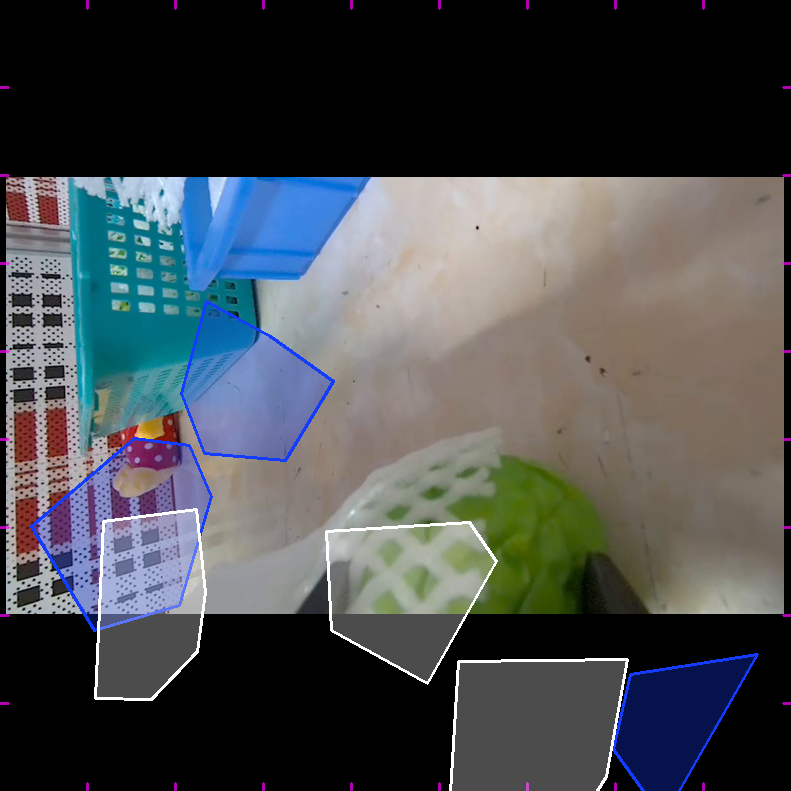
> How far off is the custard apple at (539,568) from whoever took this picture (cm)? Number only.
8
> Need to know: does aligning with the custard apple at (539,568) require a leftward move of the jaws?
No
